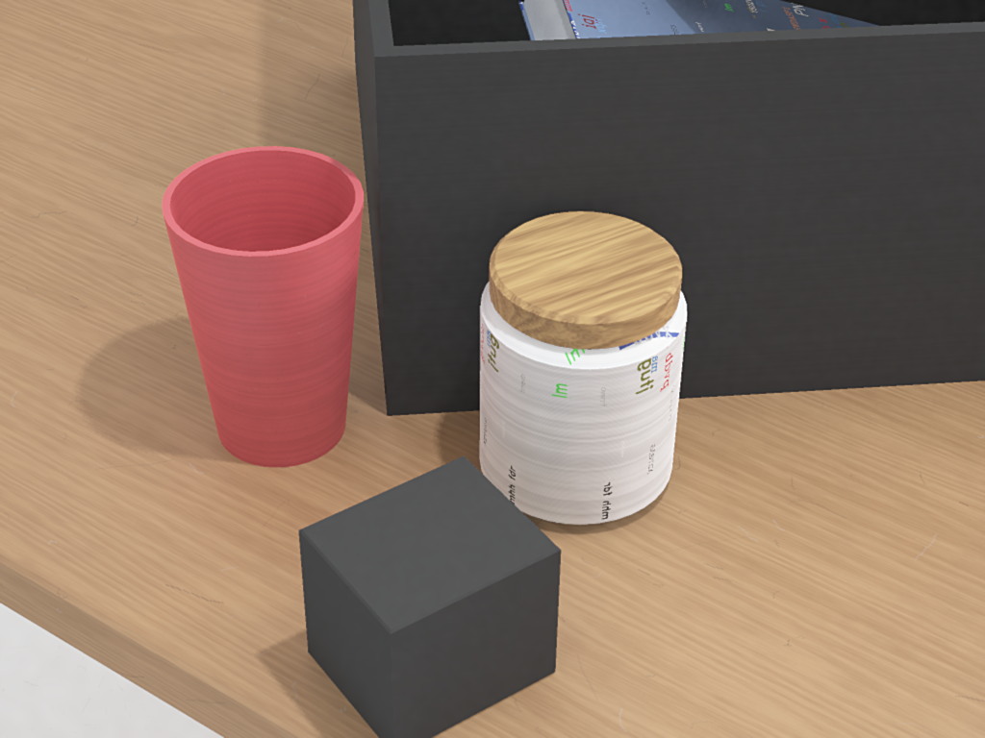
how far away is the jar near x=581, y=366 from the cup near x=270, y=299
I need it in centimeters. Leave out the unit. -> 11.8
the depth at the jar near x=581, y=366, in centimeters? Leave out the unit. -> 65.4
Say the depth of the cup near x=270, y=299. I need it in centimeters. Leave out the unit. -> 67.1
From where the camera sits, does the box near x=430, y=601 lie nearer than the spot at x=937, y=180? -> Yes.
